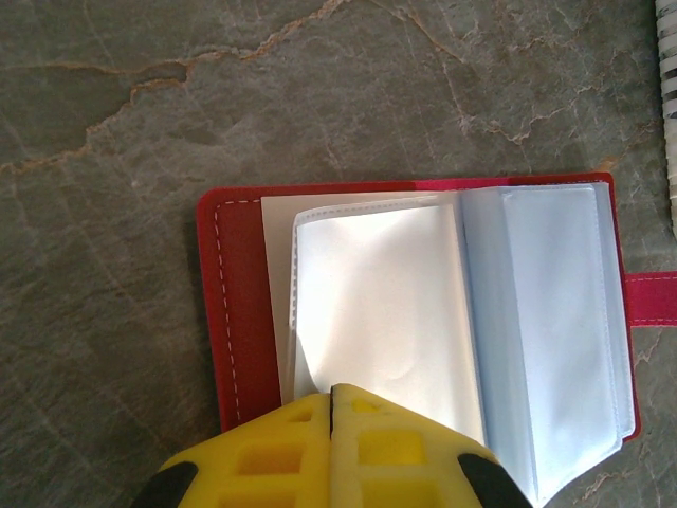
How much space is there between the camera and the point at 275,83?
3.92 inches

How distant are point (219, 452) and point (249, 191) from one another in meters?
0.05

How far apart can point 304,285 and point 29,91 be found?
6.5cm

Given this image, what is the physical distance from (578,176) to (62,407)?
176 mm

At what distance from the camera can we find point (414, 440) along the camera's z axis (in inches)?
2.73

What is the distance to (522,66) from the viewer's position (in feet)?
0.48

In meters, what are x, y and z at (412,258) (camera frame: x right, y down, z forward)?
(0.021, 0.001, 0.113)

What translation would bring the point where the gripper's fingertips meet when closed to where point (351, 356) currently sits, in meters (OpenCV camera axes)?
(0.003, -0.010, 0.008)

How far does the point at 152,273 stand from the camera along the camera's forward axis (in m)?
0.08

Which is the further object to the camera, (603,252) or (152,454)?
(603,252)

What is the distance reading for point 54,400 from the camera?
2.96 inches

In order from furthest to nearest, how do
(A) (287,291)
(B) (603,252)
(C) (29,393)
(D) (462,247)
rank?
1. (B) (603,252)
2. (D) (462,247)
3. (A) (287,291)
4. (C) (29,393)

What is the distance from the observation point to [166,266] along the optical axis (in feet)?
0.28

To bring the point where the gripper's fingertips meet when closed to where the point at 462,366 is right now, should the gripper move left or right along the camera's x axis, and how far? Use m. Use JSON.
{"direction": "right", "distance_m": 0.037}

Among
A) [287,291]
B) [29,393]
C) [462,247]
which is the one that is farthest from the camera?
[462,247]

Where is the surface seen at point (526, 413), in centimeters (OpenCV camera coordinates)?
(5.7, 4.7, 12.2)

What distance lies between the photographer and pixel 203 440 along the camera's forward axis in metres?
0.09

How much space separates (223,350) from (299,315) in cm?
1.9

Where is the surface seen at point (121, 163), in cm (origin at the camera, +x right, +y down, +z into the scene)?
(-4.2, -1.8, 8.2)

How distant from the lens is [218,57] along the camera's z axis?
93 millimetres

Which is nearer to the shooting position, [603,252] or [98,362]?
[98,362]

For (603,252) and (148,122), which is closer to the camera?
(148,122)

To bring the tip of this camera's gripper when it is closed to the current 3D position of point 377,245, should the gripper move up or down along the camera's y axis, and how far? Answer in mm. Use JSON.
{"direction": "up", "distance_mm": 37}

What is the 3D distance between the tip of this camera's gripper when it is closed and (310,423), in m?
0.02

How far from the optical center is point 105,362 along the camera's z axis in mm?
80

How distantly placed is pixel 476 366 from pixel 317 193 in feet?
0.23

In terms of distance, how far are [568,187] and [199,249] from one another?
121 mm
